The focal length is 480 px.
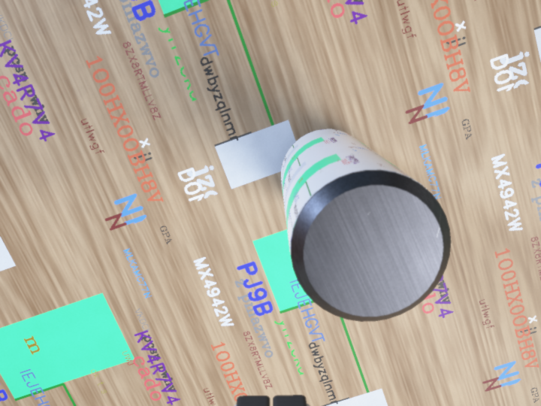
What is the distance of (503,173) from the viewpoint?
0.28 metres

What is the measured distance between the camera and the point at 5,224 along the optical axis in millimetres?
292

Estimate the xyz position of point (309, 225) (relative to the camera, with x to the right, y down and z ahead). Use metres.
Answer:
(0.012, 0.007, 0.153)

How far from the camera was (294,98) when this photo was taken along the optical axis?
0.898 ft

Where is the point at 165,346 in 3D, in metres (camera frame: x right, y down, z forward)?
(-0.068, 0.094, 0.313)

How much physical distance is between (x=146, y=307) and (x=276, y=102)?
152mm

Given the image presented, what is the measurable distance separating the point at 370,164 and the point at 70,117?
0.625 ft

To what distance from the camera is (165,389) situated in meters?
0.32

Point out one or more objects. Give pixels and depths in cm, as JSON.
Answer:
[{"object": "can", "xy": [360, 228], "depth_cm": 15.3}]

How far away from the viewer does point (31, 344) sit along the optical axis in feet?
1.02

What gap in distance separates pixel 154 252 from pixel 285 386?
0.411 ft

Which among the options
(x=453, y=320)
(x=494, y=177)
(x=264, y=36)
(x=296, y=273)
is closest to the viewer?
(x=296, y=273)

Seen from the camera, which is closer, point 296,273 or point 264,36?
point 296,273

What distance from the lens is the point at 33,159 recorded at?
282 mm

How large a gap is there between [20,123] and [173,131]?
0.09 metres

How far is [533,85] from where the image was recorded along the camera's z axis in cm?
27.2

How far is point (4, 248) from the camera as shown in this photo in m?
0.30

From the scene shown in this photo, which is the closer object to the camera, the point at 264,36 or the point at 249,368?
the point at 264,36
